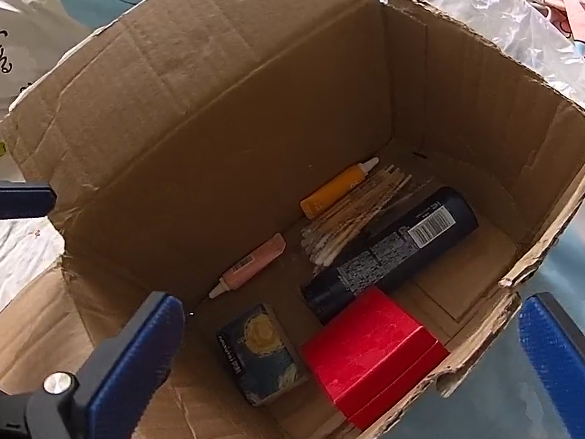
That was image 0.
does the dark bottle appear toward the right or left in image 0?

Right

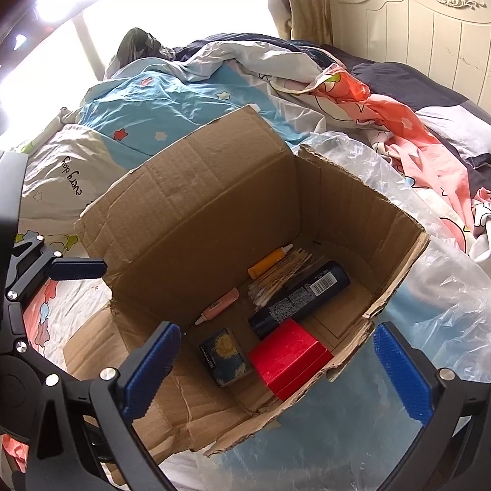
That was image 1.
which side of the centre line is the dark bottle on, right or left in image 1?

Right

